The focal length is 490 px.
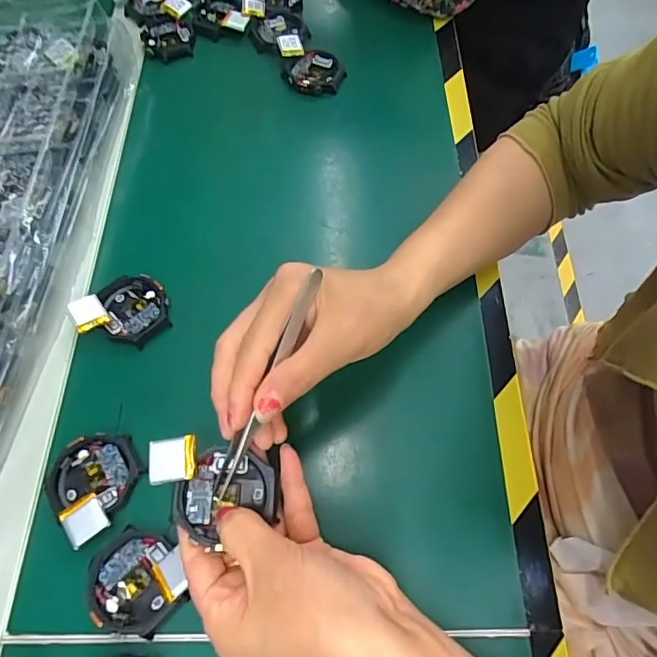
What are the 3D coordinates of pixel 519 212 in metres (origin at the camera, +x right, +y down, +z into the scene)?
(0.129, -0.078, 0.328)

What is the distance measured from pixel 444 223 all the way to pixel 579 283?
42.19 inches

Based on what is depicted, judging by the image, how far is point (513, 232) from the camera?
336 mm

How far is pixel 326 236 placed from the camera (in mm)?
382

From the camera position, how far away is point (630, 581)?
334 millimetres

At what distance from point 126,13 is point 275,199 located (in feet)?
0.890

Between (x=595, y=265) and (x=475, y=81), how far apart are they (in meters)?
0.734

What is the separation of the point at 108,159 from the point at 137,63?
4.38 inches

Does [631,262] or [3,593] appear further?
[631,262]

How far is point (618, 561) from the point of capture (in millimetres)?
337

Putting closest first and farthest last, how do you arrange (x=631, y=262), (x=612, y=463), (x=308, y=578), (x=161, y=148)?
1. (x=308, y=578)
2. (x=612, y=463)
3. (x=161, y=148)
4. (x=631, y=262)

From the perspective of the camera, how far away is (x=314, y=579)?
0.208 meters

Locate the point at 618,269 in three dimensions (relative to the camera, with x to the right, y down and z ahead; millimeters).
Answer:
(716, -146, 1192)

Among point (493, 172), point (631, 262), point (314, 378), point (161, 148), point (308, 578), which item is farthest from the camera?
point (631, 262)

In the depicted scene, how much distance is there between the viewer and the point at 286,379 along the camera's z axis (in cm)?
23.5

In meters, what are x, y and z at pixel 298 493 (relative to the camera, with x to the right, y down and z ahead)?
(-0.015, 0.085, 0.254)

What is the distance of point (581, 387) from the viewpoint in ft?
1.423

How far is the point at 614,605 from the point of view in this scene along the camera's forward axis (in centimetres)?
36.2

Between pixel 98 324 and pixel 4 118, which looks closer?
pixel 98 324

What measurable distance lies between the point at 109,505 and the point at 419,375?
20.9cm

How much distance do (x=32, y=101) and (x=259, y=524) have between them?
37.6cm

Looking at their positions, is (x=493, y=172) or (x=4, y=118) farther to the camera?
(x=4, y=118)

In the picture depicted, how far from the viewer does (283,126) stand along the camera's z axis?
429 mm
